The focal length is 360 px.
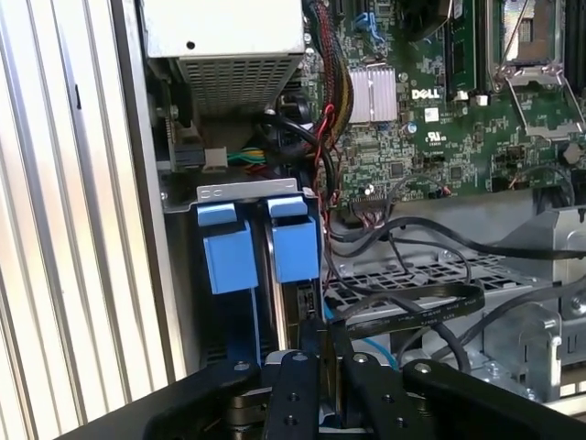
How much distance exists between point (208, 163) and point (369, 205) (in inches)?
6.24

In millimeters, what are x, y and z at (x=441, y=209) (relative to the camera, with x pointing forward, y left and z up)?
(341, -141, 14)

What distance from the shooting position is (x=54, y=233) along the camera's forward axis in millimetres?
290

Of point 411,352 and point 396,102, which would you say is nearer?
point 411,352

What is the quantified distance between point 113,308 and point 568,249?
0.359 meters

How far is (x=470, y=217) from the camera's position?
34.9 cm

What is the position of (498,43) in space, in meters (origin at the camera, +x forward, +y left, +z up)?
(0.318, -0.183, 0.161)

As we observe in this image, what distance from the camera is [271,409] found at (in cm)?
7.7

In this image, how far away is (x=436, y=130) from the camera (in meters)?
0.318

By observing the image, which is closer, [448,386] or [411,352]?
[448,386]

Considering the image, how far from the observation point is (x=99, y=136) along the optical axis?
29.1 centimetres

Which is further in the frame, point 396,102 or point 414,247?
point 414,247

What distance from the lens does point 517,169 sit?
33.9 cm

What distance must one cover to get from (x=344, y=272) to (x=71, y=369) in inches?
9.70

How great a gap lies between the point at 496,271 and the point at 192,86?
0.871 ft

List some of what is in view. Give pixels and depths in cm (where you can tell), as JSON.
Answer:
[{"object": "motherboard", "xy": [430, 111], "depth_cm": 31.4}, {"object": "flat black disk wire", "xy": [417, 315]}]

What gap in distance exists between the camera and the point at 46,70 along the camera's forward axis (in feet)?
0.913

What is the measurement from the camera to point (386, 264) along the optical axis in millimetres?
333
